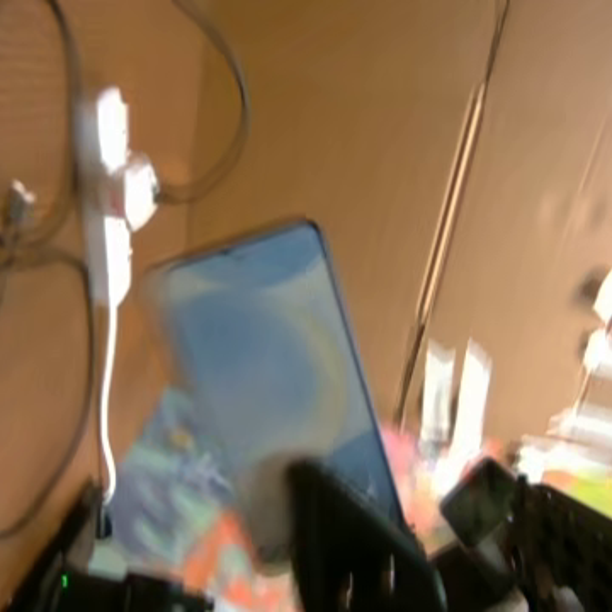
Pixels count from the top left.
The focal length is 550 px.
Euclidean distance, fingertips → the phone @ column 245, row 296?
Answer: 0.141 metres
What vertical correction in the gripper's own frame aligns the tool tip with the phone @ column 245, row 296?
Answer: down 0.026 metres
